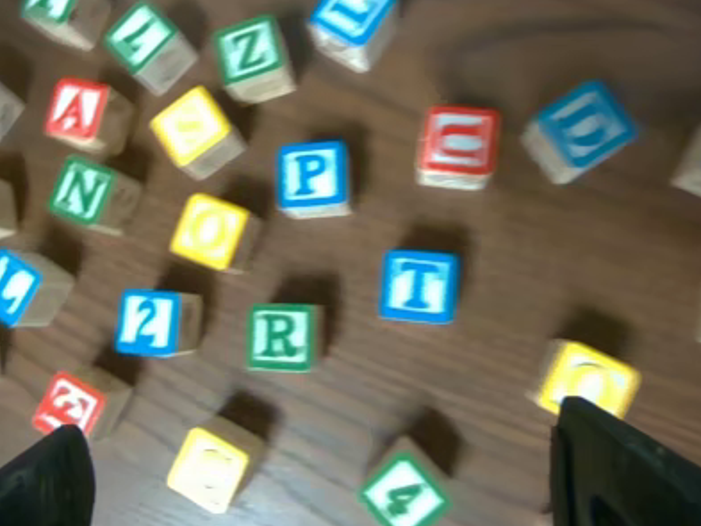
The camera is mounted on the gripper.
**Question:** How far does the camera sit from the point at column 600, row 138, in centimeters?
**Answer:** Approx. 25.3 cm.

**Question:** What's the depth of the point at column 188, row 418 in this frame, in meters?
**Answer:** Approx. 0.292 m.

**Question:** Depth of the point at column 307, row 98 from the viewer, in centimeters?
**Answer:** Approx. 30.1 cm.

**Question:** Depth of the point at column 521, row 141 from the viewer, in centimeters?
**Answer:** Approx. 28.7 cm.

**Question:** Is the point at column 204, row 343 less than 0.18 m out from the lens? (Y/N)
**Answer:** N.

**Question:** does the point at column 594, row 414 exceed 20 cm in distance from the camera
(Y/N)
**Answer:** N.

